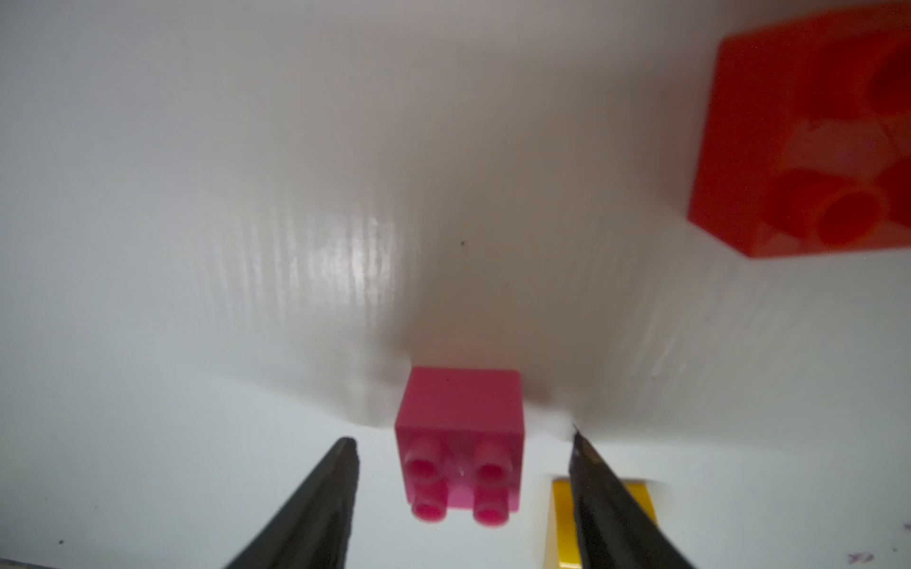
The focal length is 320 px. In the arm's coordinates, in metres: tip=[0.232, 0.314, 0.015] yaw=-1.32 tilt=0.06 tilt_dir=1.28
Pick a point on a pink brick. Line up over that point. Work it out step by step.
Pink brick: at (461, 409)
Where the gripper would land: (460, 463)
Error right in the image ≈ 0.000 m
Error up in the image ≈ 0.022 m
Image right, in the arm's axes = (cos(yaw), sin(yaw)) = (cos(-1.32), sin(-1.32)) = (0.248, -0.969)
Image up, in the arm's axes = (-sin(yaw), cos(yaw)) = (0.969, 0.248)
Move = error right * image right + error up * image up = 0.000 * (0.248, -0.969) + 0.022 * (0.969, 0.248) = (0.021, 0.005) m
Goal = tip + move = (0.232, 0.314) + (0.021, 0.005) = (0.253, 0.319) m
Distance to move = sqrt(0.021^2 + 0.005^2) = 0.022 m
Lined up already (within 0.02 m)? 0.022 >= 0.02, so no
